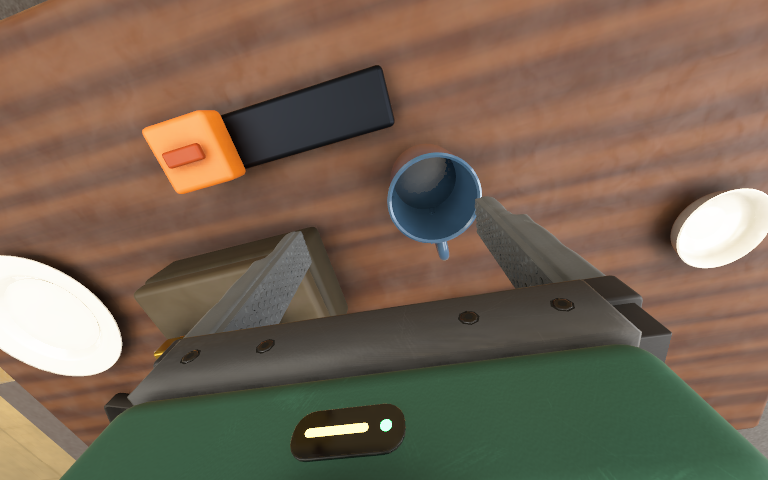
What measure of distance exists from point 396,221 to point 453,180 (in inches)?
4.51

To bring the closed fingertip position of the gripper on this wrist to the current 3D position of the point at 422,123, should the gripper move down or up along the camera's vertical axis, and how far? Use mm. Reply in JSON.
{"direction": "up", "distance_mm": 127}

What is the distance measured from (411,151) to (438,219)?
0.080 m

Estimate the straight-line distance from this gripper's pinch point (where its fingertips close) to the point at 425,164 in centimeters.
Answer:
17.9

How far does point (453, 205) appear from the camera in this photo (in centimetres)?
32.4

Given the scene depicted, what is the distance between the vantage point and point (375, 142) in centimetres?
33.4

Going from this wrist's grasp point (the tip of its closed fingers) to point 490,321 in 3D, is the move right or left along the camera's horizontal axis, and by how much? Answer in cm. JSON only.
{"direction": "right", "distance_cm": 2.1}

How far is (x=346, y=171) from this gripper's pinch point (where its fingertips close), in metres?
0.188

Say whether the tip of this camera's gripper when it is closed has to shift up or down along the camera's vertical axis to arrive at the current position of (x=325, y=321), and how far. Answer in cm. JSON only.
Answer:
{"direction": "down", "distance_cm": 2.7}

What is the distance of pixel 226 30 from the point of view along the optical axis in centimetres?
29.4

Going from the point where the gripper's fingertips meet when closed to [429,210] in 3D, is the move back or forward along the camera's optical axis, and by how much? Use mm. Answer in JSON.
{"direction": "forward", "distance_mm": 167}

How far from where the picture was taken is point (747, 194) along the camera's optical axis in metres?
0.325

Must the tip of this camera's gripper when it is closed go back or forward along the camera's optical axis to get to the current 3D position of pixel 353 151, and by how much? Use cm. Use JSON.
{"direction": "forward", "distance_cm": 15.4}

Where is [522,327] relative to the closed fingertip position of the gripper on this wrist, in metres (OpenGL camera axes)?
(0.026, -0.024, 0.125)

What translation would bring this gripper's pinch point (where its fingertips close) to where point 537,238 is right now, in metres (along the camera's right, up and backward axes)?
(0.058, -0.004, 0.072)

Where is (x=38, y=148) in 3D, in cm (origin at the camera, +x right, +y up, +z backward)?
(-42.0, 11.1, -34.9)

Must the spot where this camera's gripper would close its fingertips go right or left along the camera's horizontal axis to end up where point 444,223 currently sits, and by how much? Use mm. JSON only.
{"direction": "right", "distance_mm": 61}

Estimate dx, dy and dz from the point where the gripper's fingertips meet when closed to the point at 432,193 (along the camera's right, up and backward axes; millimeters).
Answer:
(56, 52, -165)

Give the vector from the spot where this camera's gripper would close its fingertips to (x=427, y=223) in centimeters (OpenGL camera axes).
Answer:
(4.5, 1.3, -13.1)

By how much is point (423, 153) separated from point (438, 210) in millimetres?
104
